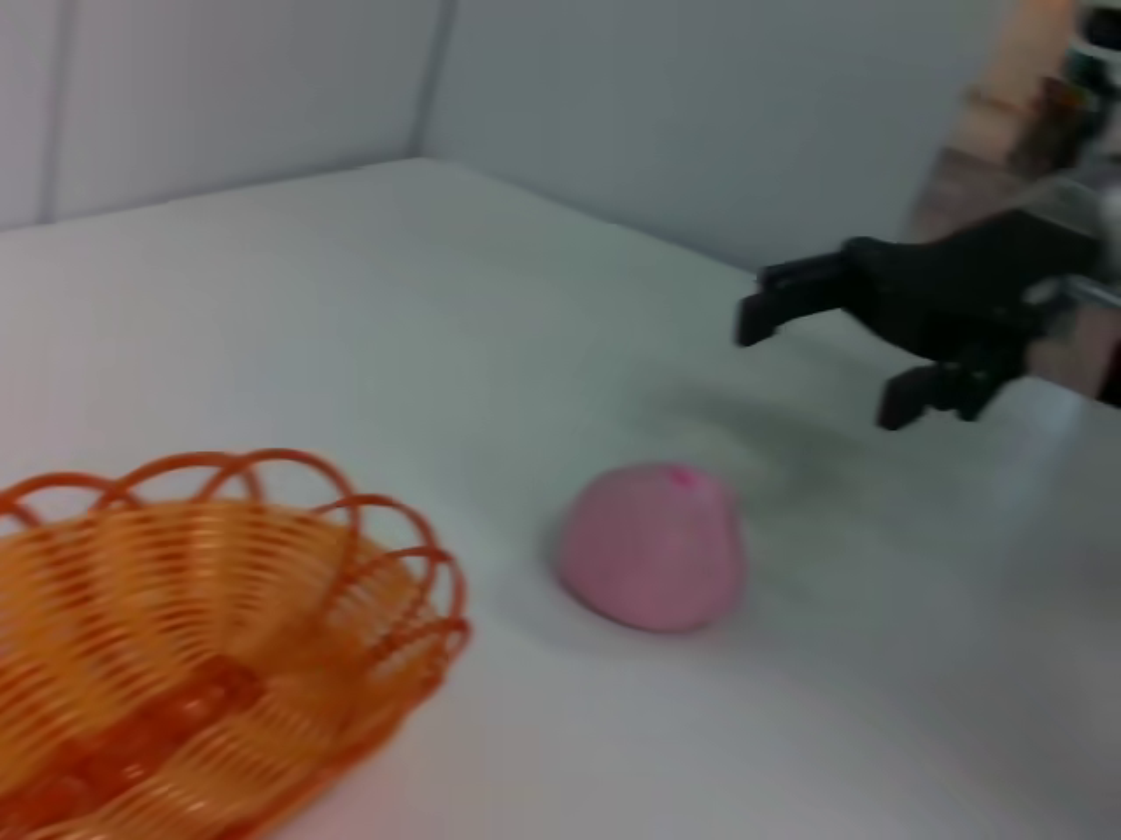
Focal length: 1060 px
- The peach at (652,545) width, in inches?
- 2.4 in
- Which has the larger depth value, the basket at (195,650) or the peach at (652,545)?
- the peach
